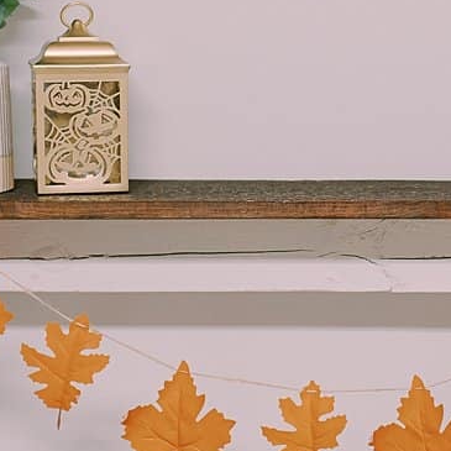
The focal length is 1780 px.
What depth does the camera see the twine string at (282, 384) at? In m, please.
1.812 metres.
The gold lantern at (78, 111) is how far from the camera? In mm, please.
1673 millimetres.
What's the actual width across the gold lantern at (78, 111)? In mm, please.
86 millimetres.
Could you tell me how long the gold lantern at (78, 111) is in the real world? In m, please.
0.179 metres.
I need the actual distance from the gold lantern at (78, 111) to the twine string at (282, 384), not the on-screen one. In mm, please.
361 millimetres.
